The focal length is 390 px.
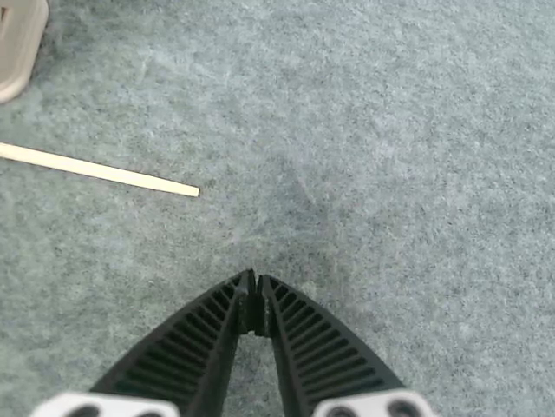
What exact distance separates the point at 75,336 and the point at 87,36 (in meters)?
0.140

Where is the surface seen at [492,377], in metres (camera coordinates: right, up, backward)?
(0.111, -0.091, -0.211)

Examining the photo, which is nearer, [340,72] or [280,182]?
[280,182]

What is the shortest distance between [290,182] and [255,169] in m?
0.019

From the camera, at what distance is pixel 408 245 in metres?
0.221

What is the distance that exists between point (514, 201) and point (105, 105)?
0.843 feet

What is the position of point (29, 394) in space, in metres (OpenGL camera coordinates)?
(-0.091, -0.065, -0.137)

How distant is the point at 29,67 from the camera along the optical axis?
174 millimetres

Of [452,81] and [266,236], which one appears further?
[452,81]

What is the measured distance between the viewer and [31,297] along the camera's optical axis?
146 mm

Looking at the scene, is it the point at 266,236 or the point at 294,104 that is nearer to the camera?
the point at 266,236

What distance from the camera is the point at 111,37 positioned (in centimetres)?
19.6

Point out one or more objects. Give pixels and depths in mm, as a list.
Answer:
- basket (18, 44): 173 mm

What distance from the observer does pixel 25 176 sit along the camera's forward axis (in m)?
0.161

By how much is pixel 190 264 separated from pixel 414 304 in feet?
0.394

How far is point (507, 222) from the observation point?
25.7cm

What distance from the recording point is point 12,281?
0.146 m

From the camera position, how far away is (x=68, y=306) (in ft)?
0.492
